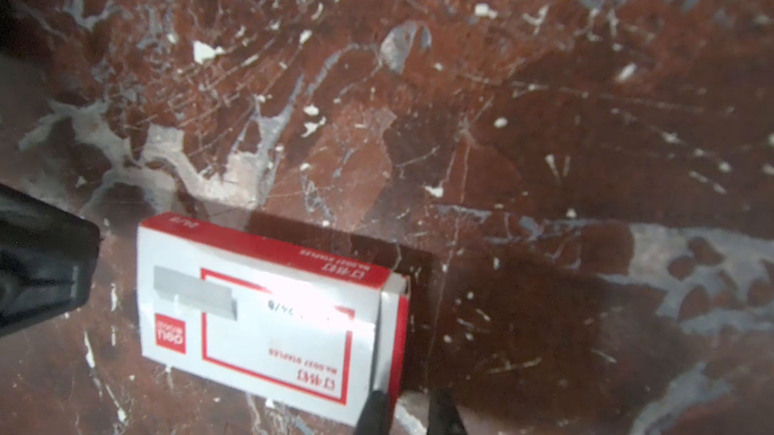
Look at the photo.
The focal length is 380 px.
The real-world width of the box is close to 1.6 inches.
